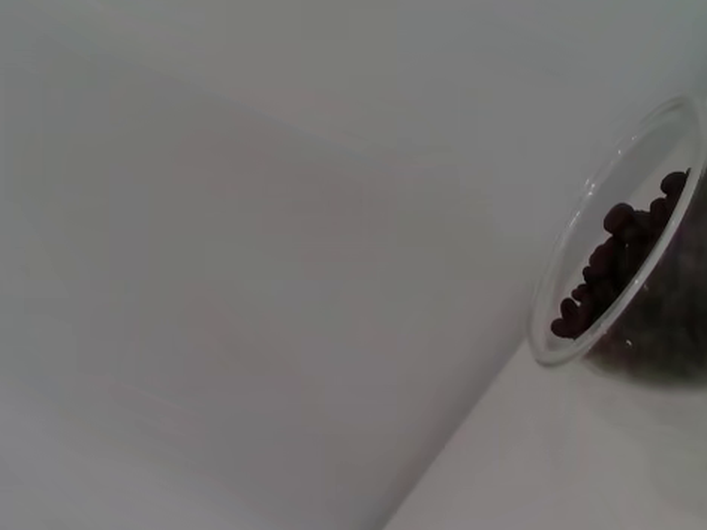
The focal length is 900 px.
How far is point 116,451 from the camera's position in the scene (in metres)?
0.624

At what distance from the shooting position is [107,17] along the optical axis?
502 millimetres

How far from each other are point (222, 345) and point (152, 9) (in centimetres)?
20.6

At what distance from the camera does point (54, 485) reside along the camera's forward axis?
642mm

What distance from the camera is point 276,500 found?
2.070 ft

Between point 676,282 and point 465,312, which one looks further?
point 465,312

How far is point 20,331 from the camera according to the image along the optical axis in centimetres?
58.8

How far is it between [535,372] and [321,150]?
0.563 feet

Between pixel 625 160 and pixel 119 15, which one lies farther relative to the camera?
pixel 119 15

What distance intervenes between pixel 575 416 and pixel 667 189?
0.174 m

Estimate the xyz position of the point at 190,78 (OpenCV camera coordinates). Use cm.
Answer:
(-8.9, -10.3, 50.8)

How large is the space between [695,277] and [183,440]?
44.8cm

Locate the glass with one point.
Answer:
[698, 256]

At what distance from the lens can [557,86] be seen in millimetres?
480

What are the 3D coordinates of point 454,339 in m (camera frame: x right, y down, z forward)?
(0.062, 0.046, 0.556)

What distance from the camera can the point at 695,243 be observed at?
8.90 inches

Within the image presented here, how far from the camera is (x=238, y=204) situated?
20.97 inches

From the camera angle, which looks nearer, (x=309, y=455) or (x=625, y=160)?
(x=625, y=160)
